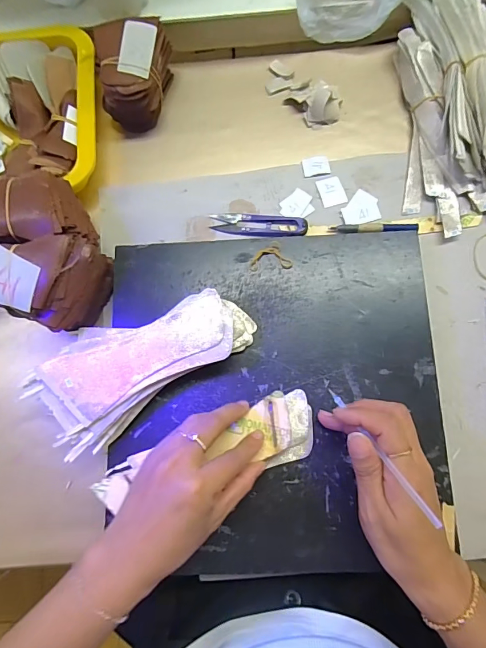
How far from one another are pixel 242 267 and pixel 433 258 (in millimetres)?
198

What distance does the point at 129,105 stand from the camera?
40.8 centimetres

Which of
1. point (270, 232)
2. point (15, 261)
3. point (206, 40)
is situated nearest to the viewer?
point (15, 261)

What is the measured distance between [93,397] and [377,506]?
0.24 meters

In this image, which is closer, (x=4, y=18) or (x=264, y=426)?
(x=264, y=426)

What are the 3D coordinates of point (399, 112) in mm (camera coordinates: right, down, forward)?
(173, -234, 440)

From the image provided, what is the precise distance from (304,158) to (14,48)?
33.0 cm

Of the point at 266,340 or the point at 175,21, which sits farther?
the point at 175,21

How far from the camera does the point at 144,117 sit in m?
0.42

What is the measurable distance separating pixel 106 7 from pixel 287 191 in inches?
11.07

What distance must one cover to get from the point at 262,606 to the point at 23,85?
566mm

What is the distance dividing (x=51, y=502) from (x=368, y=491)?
0.954 ft

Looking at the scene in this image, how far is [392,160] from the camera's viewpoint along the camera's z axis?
428 mm

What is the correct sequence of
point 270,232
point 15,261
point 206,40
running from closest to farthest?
1. point 15,261
2. point 270,232
3. point 206,40

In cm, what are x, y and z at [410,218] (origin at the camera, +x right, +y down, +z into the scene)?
(17.5, -11.1, 41.6)

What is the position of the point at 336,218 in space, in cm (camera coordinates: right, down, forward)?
(9.8, -11.1, 41.8)

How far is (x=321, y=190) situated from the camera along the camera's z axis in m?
0.42

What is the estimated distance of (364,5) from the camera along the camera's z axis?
0.43 metres

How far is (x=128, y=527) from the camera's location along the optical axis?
27.6 cm

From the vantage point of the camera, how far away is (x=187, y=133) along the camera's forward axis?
44.7 centimetres

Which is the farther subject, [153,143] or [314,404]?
[153,143]

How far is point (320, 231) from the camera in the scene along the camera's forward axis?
415 mm

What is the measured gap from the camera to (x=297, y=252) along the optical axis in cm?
39.1
